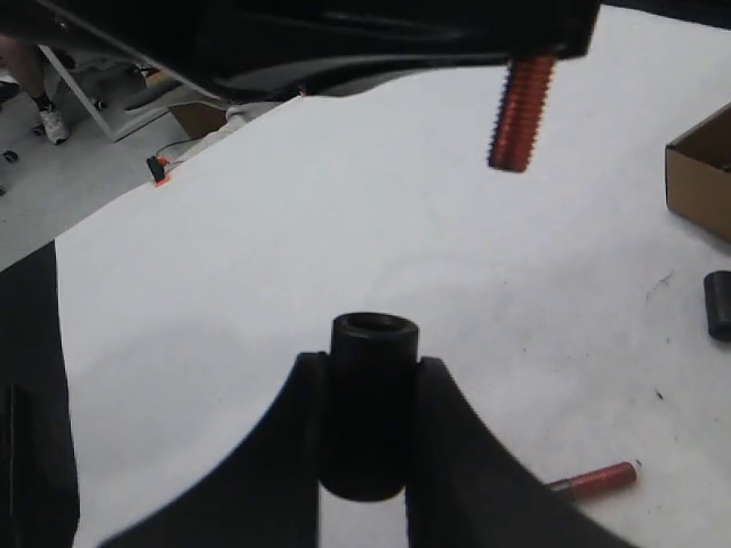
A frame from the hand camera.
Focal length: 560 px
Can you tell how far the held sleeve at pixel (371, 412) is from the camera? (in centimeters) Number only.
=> 10.6
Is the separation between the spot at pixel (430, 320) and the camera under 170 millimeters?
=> no
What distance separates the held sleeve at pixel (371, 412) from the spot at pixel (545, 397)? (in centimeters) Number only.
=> 22.3
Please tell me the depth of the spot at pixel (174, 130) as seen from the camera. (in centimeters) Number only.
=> 293.3
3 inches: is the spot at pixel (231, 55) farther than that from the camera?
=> yes
